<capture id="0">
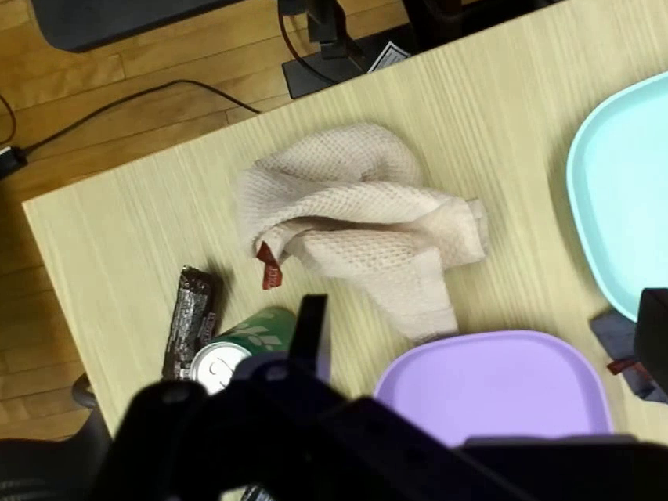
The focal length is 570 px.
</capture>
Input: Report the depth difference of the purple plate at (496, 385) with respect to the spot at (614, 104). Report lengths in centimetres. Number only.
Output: 6.8
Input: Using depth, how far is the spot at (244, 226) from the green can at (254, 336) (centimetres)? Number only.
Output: 7.8
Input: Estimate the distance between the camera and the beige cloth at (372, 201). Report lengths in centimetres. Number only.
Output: 38.7
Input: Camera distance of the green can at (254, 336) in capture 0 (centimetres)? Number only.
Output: 41.3
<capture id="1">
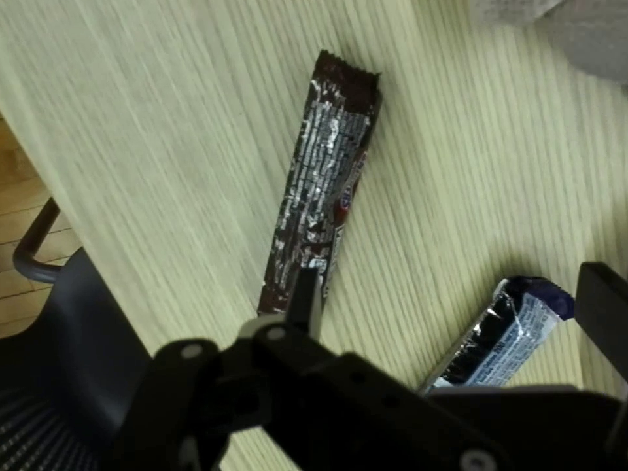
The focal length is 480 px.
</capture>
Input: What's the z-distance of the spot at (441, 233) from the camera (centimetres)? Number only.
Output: 24.0
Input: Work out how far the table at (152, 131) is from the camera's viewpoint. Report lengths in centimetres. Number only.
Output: 22.2
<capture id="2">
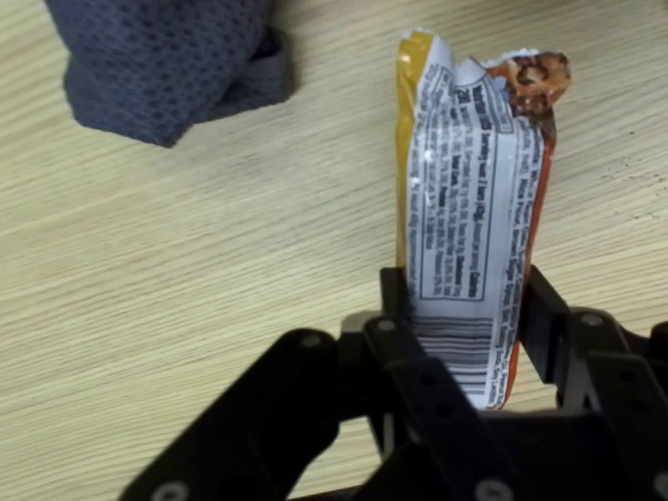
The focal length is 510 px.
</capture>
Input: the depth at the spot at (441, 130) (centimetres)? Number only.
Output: 13.1
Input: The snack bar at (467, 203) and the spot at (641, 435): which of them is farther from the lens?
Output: snack bar at (467, 203)
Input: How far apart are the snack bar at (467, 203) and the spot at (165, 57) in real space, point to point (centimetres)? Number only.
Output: 12.4
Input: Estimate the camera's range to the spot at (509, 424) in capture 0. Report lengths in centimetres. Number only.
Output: 46.5
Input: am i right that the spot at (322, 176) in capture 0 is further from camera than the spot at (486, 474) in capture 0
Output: Yes
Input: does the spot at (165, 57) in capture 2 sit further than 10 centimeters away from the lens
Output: Yes
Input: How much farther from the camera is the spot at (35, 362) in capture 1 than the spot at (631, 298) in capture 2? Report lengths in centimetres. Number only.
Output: 27.3
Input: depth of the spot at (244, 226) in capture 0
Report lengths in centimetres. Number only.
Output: 41.2
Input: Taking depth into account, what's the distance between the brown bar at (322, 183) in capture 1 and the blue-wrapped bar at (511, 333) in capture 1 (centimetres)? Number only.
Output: 12.9
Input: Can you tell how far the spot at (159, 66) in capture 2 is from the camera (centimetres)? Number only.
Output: 18.9
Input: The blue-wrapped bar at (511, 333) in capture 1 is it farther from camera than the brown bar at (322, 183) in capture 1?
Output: Yes
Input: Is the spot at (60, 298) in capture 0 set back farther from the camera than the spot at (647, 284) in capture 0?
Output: Yes
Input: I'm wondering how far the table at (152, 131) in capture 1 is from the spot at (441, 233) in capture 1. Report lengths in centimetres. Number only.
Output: 14.6
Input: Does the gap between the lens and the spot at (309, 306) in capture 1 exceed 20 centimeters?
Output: No
